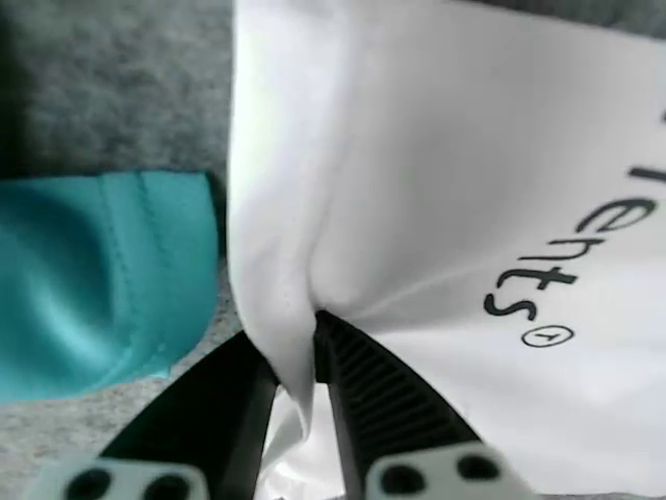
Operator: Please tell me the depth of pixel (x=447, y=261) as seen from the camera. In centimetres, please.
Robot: 10.5 centimetres
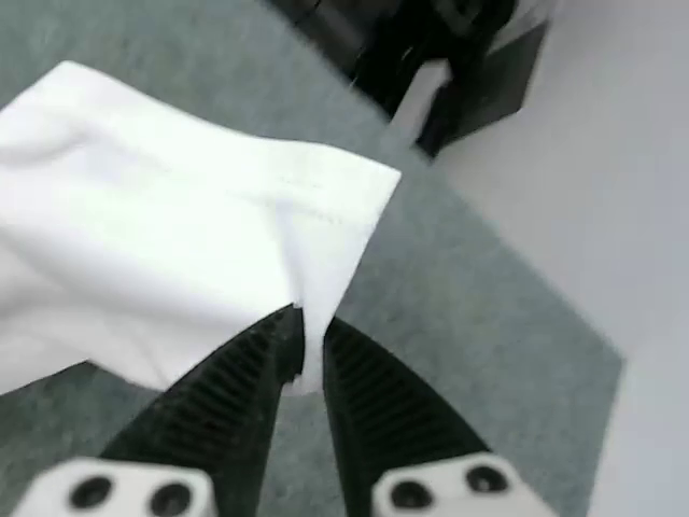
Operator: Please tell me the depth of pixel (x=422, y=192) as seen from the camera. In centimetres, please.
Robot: 43.6 centimetres
